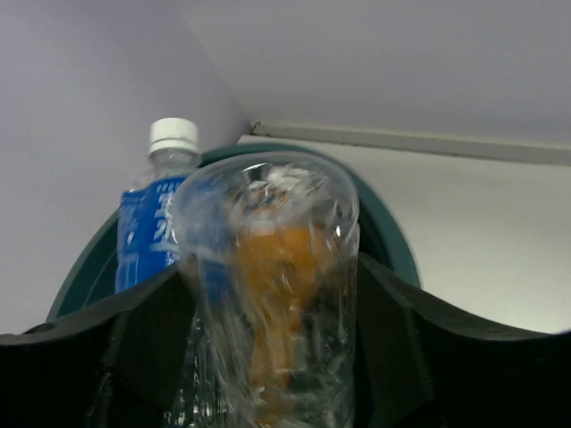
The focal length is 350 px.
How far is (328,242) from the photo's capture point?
14.0 centimetres

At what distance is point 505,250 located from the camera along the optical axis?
0.373 metres

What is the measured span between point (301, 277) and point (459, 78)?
14.74 inches

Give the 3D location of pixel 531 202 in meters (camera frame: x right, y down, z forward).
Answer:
(0.270, -0.015, 0.387)

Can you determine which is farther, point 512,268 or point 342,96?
point 342,96

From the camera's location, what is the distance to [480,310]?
0.353 m

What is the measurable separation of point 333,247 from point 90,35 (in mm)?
429

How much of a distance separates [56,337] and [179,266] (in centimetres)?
6.4

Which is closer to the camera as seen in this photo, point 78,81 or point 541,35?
point 541,35

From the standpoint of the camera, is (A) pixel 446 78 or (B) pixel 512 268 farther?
(A) pixel 446 78

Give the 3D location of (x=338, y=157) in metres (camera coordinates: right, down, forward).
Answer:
(0.077, -0.088, 0.527)

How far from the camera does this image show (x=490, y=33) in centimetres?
34.2

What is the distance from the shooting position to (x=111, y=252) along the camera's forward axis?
0.242m

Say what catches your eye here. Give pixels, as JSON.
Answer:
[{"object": "clear bottle", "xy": [268, 205]}]

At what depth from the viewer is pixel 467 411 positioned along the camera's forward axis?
0.194 ft

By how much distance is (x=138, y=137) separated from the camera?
48.5 cm

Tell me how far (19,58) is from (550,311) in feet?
1.913

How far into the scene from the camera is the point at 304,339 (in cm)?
13.4
